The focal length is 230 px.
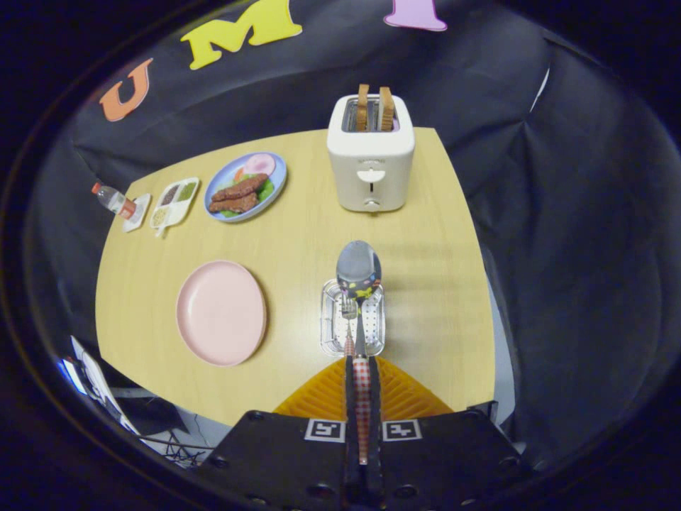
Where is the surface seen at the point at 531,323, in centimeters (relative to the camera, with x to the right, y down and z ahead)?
(76.9, 31.8, 64.6)

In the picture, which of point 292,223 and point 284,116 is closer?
point 292,223

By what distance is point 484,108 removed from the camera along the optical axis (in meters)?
0.475

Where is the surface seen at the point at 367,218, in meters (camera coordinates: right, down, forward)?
(0.049, -0.080, 0.423)

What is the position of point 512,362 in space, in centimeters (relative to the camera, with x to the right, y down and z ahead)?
(80.4, 59.2, 74.0)

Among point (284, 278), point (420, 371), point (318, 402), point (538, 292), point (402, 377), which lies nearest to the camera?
point (318, 402)

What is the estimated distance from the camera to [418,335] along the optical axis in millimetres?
330

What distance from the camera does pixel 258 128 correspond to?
60.2cm

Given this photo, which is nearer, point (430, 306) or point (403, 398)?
point (403, 398)

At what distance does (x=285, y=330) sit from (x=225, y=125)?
0.729 metres

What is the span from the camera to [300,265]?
397 millimetres

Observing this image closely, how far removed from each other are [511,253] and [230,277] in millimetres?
989

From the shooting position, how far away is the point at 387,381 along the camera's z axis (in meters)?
0.100

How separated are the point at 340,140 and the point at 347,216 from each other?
17.6 centimetres

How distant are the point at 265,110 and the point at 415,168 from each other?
505mm

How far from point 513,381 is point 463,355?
898 millimetres

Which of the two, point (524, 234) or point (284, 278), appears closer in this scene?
point (284, 278)

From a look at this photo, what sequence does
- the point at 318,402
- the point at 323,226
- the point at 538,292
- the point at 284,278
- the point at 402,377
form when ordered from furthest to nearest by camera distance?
the point at 538,292, the point at 323,226, the point at 284,278, the point at 402,377, the point at 318,402

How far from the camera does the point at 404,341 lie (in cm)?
32.8

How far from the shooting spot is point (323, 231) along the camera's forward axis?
1.377ft

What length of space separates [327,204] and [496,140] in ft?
2.331

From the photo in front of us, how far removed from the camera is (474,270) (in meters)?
0.364

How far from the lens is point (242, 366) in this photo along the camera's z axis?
0.331 metres
